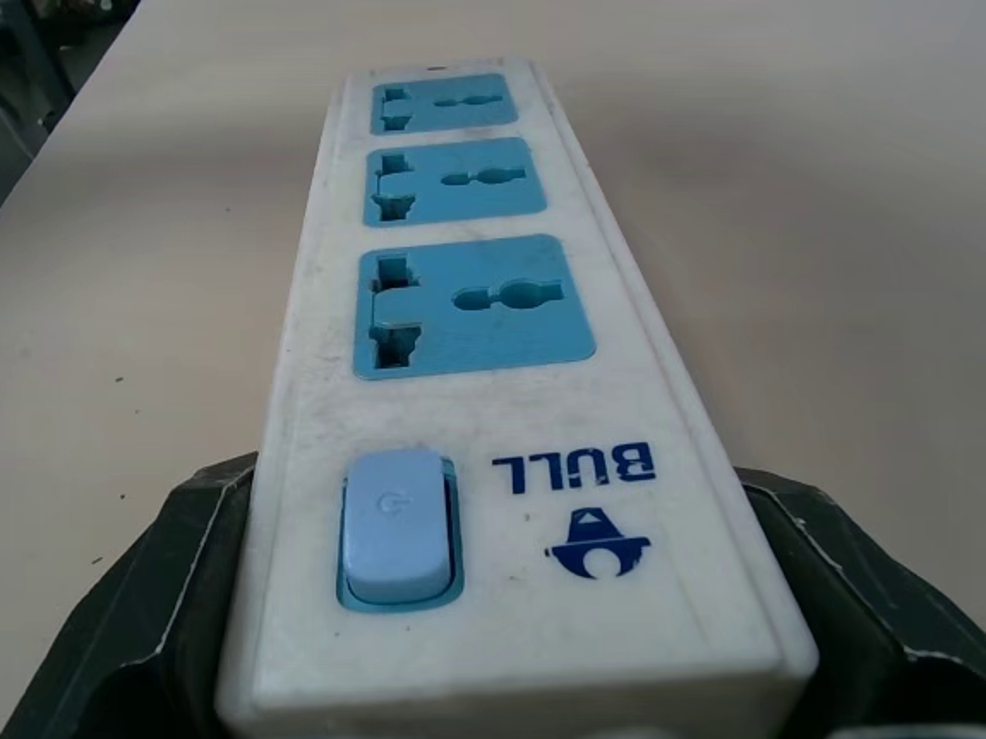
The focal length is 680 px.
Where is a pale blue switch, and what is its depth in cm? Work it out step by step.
Position in the image: (393, 527)
Opposite edges: (342, 530), (447, 524)
Size in the image = sqrt((447 - 342)^2 + (530 - 524)^2) = 105 px
Actual size ≈ 1.0 cm
Distance from the camera = focal length * actual size / size in the image = 680 * 1.0 / 105 = 6.5 cm
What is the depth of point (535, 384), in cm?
8.4
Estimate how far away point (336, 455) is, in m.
0.078
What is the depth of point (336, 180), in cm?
13.3
